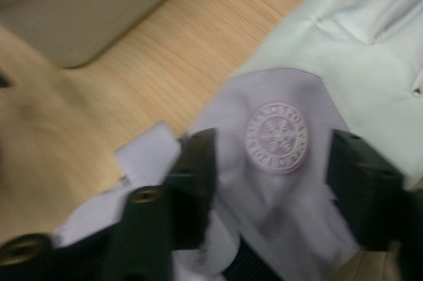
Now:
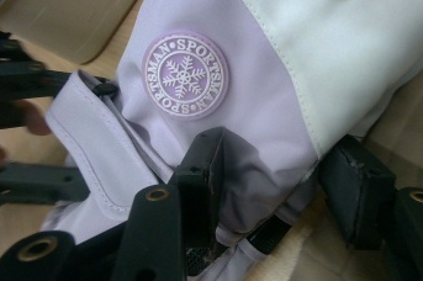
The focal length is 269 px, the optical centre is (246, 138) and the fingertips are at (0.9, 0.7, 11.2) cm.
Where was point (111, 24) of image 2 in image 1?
[110, 37]
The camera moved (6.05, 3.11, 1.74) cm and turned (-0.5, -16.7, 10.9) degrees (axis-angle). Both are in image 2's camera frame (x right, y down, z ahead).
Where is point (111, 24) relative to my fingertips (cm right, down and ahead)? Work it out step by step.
Match in image 1: (110, 37)
Lens distortion: small
With the camera's turn undone = (110, 37) rotated by (0.5, 16.7, -10.9) degrees = (183, 63)
Disparity in x = 183 - 111 = 72 px
Pixels from centre = 183 - 246 = -63 px
Depth = (focal length * move right - pixels from centre * move ahead) / disparity = (269 * 6.05 - (-63) * 1.74) / 72 = (1627.45 - (-109.62)) / 72 = 1737.07 / 72 = 24.1 cm
Right of the camera ≈ -12.1 cm
Down from the camera ≈ -10.5 cm
Offset = (right, down, depth) - fingertips = (-12.1, -10.5, 24.1) - (0.9, 0.7, 11.2) = (-13.0, -11.2, 12.9) cm
Is that point where the fingertips would close? no
